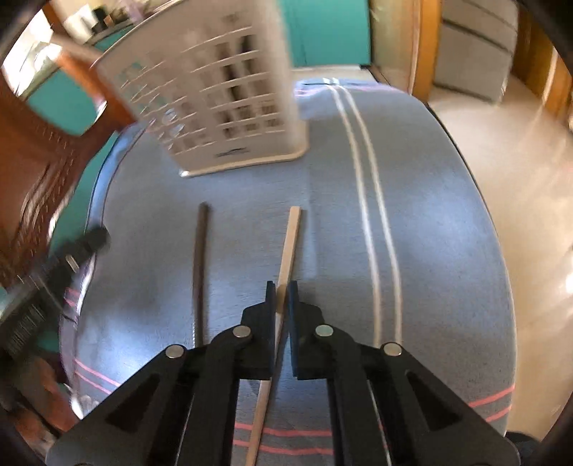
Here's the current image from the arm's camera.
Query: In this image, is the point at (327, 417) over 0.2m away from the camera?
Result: No
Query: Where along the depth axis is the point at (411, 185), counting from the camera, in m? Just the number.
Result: 0.145
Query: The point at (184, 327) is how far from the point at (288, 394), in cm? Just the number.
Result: 8.4
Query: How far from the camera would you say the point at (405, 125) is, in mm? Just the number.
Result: 172
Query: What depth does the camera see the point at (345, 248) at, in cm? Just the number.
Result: 13.9
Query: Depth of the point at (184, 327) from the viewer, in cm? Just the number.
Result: 13.6
